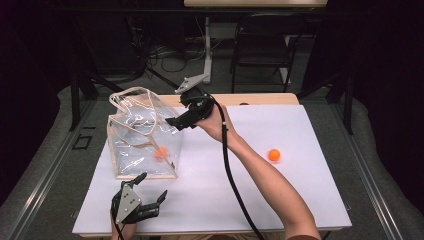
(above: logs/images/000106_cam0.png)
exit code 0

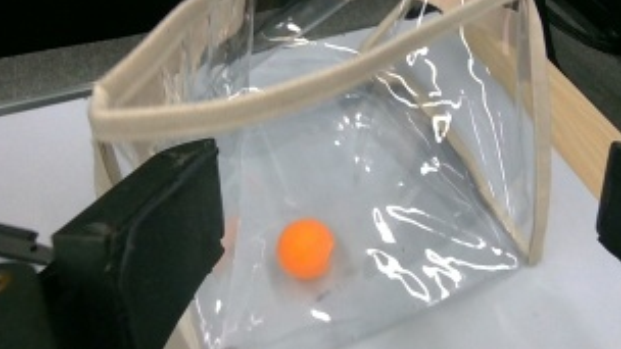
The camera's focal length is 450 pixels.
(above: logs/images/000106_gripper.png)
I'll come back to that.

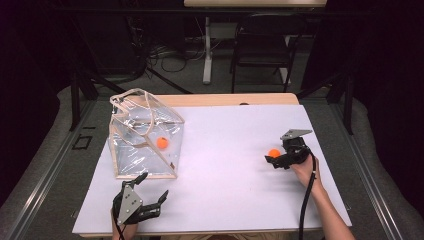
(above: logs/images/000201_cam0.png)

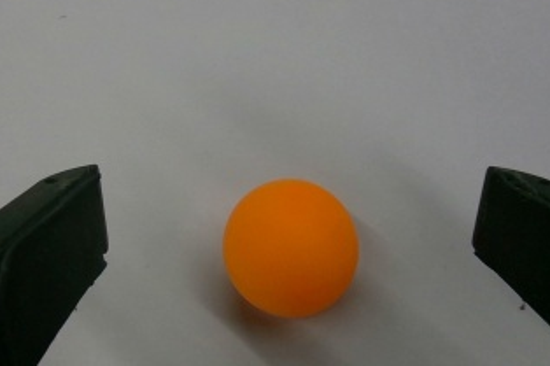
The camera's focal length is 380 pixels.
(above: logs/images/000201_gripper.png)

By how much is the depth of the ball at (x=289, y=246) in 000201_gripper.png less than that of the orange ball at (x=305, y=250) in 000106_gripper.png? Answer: 21.6 cm
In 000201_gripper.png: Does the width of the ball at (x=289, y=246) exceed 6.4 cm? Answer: nope
